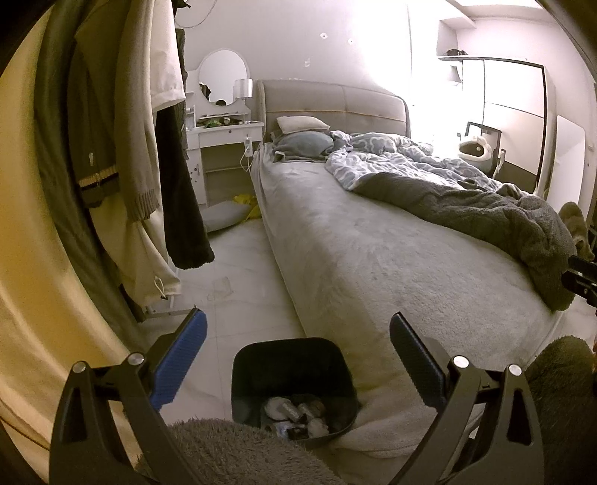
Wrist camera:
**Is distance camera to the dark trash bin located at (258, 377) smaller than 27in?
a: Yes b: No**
a

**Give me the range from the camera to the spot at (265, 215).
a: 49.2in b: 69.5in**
a

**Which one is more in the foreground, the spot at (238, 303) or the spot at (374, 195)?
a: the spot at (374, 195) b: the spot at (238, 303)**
a

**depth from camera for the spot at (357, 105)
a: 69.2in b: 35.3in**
a

